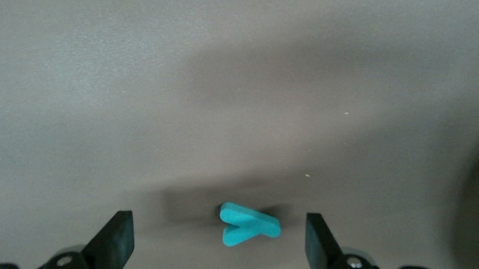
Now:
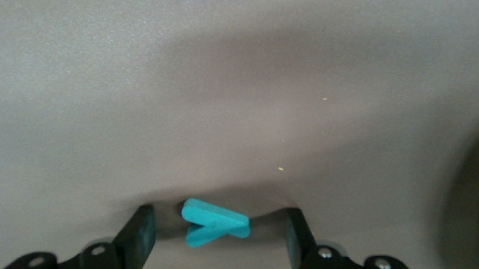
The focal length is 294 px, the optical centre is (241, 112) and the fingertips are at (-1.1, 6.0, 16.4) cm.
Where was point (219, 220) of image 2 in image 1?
[253, 221]
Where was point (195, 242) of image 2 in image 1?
[232, 241]
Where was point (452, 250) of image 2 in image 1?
[465, 246]
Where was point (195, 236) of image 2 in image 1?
[231, 235]
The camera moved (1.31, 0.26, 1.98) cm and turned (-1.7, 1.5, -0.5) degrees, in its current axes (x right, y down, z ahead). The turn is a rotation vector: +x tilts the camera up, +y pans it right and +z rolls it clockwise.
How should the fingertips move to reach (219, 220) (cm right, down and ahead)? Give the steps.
In image 1: (253, 221)
Lens distortion: small
Without the rotation = (253, 221) rotated by (1.7, -1.5, 0.5) degrees = (244, 211)
Disparity in x = 244 - 219 = 25 px
Pixels from centre = 244 - 241 = 3 px
Depth = (focal length * move right - pixels from centre * move ahead) / disparity = (294 * 1.31 - 3 * 1.98) / 25 = (385.14 - 5.94) / 25 = 379.2 / 25 = 15.2 cm
Right of the camera = (x - centre x) * depth / focal length = (219 - 241) * 15.2 / 294 = -1.1 cm
Down from the camera = (y - centre y) * depth / focal length = (220 - 112) * 15.2 / 294 = 5.6 cm
Offset = (right, down, depth) - fingertips = (-1.1, 5.6, 15.2) - (-1.1, 6.0, 16.4) = (0.0, -0.4, -1.2) cm
Between the fingers? yes
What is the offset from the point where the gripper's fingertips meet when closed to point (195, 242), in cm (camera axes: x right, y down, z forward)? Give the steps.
In image 1: (232, 241)
Lens distortion: small
Without the rotation = (232, 241) rotated by (1.7, -1.5, 0.5) degrees = (223, 231)
Disparity in x = 223 - 195 = 28 px
Pixels from centre = 223 - 241 = -18 px
Depth = (focal length * move right - pixels from centre * move ahead) / disparity = (294 * 1.31 - (-18) * 1.98) / 28 = (385.14 - (-35.64)) / 28 = 420.78 / 28 = 15.0 cm
Right of the camera = (x - centre x) * depth / focal length = (195 - 241) * 15.0 / 294 = -2.3 cm
Down from the camera = (y - centre y) * depth / focal length = (242 - 112) * 15.0 / 294 = 6.6 cm
Offset = (right, down, depth) - fingertips = (-2.3, 6.6, 15.0) - (-1.1, 6.0, 16.4) = (-1.2, 0.6, -1.4) cm
Between the fingers? yes
